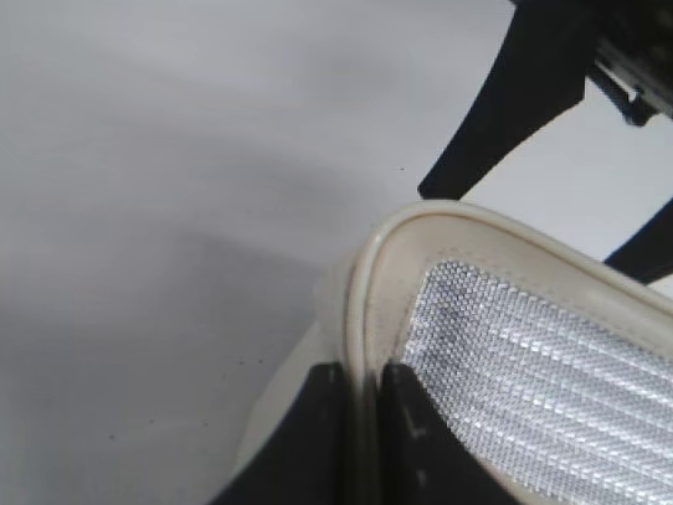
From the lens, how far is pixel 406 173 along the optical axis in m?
0.31

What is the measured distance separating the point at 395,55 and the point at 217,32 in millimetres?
96

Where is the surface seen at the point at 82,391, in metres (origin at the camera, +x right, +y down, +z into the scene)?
(-0.094, 0.052, 0.231)

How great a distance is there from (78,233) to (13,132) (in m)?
0.06

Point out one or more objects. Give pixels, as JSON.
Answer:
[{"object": "window", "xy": [545, 391]}]

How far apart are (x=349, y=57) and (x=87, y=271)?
174 mm

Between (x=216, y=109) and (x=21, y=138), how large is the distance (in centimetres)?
8.5

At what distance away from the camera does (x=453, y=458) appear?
8.4cm

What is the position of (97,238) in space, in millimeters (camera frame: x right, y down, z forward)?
(-99, -6, 256)

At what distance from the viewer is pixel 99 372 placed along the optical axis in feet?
0.77

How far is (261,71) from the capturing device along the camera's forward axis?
31.1 centimetres

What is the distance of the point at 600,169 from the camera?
0.34m

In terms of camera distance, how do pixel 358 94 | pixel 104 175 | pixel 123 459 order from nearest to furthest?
pixel 123 459 → pixel 104 175 → pixel 358 94

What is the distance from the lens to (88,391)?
0.23m

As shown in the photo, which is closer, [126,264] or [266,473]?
[266,473]

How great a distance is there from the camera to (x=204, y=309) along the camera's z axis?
0.834 ft

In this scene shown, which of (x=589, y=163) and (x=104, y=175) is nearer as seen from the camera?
(x=104, y=175)

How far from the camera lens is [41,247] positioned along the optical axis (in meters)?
0.25
